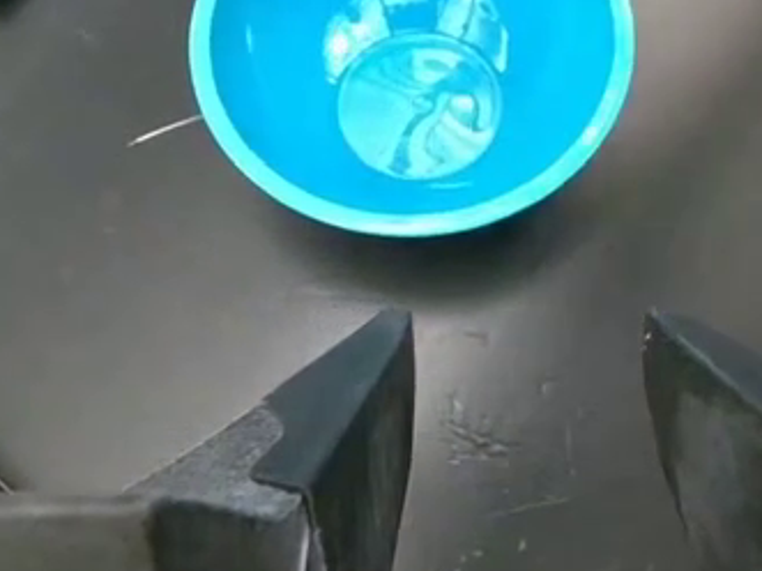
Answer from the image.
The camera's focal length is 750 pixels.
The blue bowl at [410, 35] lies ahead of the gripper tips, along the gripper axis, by 9.6 inches.
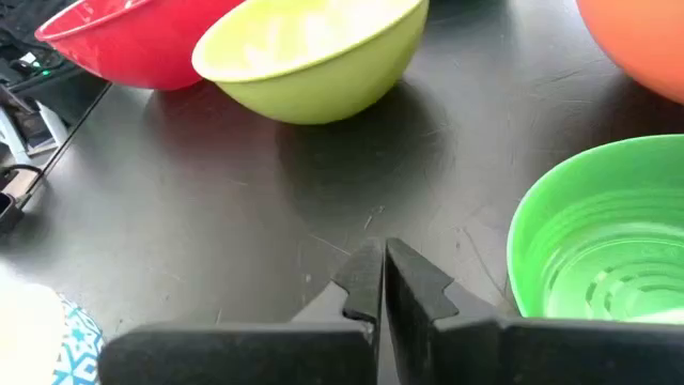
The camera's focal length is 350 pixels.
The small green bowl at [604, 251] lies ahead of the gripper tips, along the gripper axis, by 1.0 inches.
